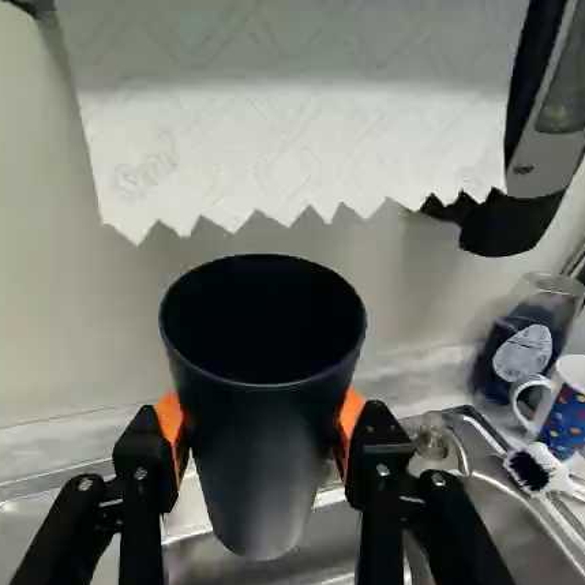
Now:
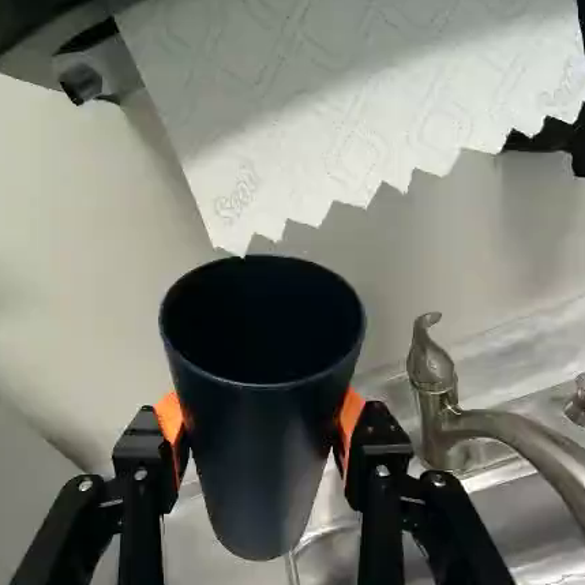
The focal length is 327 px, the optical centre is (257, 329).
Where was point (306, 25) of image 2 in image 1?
[265, 7]
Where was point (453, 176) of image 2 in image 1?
[371, 220]
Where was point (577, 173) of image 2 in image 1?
[461, 246]
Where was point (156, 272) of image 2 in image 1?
[40, 228]
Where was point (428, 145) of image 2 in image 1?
[358, 183]
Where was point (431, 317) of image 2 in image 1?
hidden
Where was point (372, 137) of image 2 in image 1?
[307, 156]
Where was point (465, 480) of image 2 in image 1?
[322, 495]
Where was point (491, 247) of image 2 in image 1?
[384, 290]
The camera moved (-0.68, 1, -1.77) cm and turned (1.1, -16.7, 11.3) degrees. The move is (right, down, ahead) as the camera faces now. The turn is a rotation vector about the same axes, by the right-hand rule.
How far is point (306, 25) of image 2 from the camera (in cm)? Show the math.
In image 1: (265, 7)
Lens distortion: too large to triangulate
Depth ≈ 14.5 cm
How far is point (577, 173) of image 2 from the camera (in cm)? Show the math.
In image 1: (461, 246)
Lens distortion: too large to triangulate
Depth ≈ 28.7 cm
